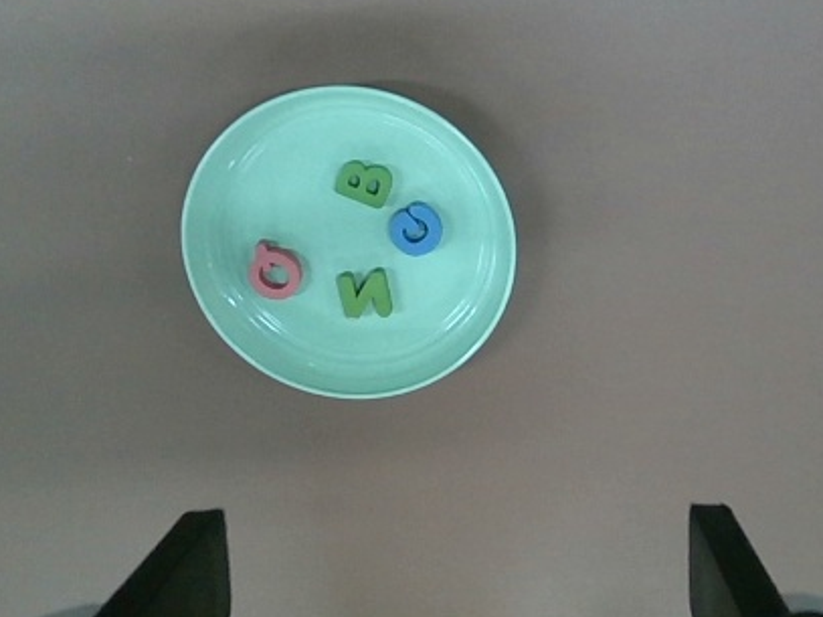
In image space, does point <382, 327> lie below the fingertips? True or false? false
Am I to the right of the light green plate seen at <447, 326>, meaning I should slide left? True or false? true
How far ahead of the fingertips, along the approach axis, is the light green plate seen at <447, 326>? 13in
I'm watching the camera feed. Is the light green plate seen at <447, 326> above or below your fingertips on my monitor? above
